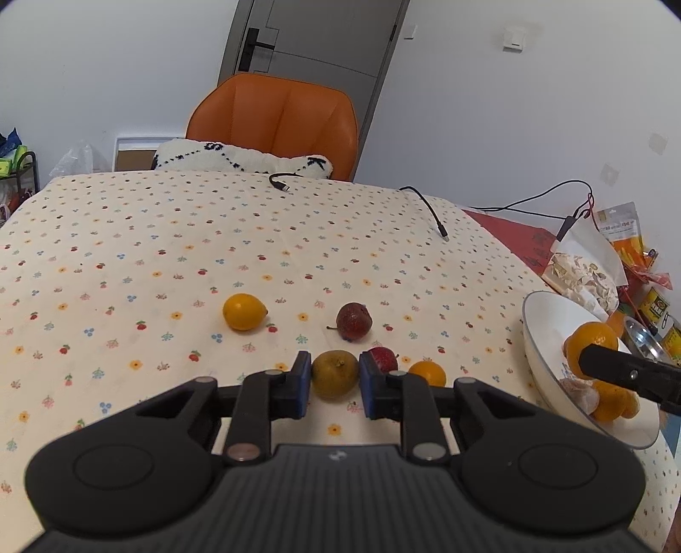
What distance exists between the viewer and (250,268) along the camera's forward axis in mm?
254

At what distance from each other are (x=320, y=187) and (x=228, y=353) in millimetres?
344

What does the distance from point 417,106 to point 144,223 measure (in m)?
1.429

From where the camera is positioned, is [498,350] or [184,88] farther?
[184,88]

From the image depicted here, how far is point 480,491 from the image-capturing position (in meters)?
0.045

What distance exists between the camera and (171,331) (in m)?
0.177

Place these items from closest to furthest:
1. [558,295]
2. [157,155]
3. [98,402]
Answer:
[98,402] < [558,295] < [157,155]

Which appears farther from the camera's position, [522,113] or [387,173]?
[387,173]

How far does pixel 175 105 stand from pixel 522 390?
1.663 meters

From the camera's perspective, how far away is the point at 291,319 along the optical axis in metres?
0.217

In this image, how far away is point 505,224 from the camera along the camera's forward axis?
645 mm

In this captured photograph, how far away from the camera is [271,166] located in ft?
2.470

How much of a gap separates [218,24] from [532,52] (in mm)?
1346

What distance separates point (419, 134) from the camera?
4.333ft

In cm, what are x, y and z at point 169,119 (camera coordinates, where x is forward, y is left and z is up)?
(123.8, 82.1, 80.8)

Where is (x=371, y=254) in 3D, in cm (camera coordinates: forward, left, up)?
(32.4, -3.5, 3.1)

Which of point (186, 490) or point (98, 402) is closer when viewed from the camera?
point (186, 490)

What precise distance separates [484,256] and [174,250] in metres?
0.395

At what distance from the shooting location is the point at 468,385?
9.5cm

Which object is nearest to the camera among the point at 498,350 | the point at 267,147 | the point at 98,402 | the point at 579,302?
the point at 98,402

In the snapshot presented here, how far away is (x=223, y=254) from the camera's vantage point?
0.259 metres

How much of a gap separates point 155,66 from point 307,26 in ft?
2.499

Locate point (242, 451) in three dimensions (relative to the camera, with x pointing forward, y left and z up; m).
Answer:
(0.060, 0.021, -0.036)
